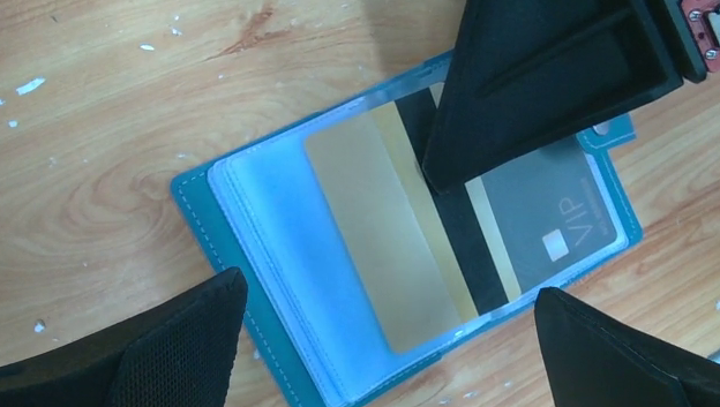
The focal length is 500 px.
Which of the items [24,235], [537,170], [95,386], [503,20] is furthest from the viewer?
[537,170]

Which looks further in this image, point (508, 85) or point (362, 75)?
point (362, 75)

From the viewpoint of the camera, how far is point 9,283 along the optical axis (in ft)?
0.55

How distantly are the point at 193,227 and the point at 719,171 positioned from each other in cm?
22.7

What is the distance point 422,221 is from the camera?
178mm

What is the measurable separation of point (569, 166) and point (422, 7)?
8.4cm

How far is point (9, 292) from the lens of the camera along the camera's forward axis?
0.17 metres

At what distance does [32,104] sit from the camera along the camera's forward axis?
170 mm

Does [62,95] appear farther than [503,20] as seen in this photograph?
Yes

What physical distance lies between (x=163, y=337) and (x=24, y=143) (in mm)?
107

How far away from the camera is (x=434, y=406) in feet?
0.62

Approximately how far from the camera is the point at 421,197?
0.586 feet

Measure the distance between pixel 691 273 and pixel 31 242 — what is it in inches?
10.29

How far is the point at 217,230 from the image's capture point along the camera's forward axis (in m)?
0.17

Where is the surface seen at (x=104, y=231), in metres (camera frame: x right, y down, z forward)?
(-0.085, 0.009, 0.172)

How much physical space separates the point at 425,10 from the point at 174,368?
6.10 inches

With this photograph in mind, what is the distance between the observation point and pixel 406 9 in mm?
193

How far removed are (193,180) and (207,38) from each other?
5.0cm

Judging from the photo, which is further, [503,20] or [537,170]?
[537,170]

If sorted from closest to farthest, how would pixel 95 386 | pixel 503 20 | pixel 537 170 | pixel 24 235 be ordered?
pixel 95 386 < pixel 503 20 < pixel 24 235 < pixel 537 170

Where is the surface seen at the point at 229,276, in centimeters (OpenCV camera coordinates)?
(-3.8, 2.2, 14.9)

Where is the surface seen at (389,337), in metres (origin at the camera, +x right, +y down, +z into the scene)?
(0.011, 0.047, 0.174)

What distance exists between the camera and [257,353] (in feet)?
0.58
